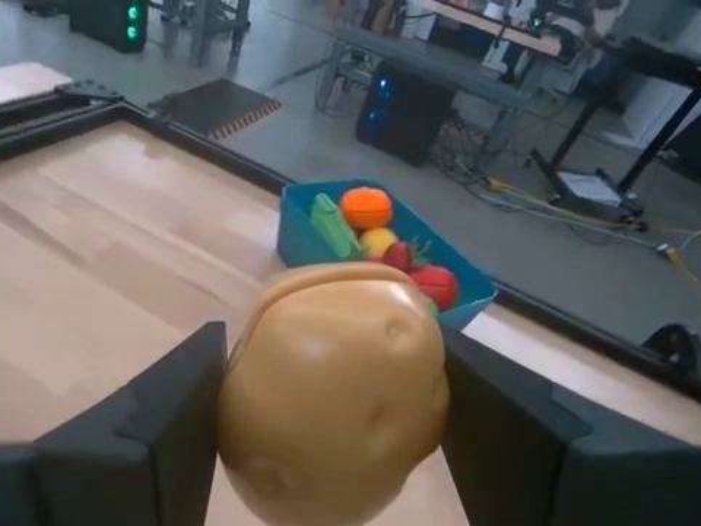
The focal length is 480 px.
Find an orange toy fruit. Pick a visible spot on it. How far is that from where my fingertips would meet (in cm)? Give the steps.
Where the fingertips would meet: at (334, 342), depth ≈ 10.9 cm
Orange toy fruit: at (367, 202), depth ≈ 47.8 cm
Ahead = object depth − fingertip depth = 47.8 − 10.9 = 36.9 cm
Right of the fingertips ≈ 6.9 cm
Down from the fingertips ≈ -7.8 cm
Straight-line distance = √(ahead² + right² + down²) = √(36.9² + 6.9² + (-7.8)²) = 38.3 cm
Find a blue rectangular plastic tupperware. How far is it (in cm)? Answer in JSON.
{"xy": [305, 249], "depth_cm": 43.9}
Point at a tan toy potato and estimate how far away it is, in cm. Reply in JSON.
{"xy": [335, 396], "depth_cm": 7.9}
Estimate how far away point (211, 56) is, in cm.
355.4
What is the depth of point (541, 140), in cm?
336.5
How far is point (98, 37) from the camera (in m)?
3.286
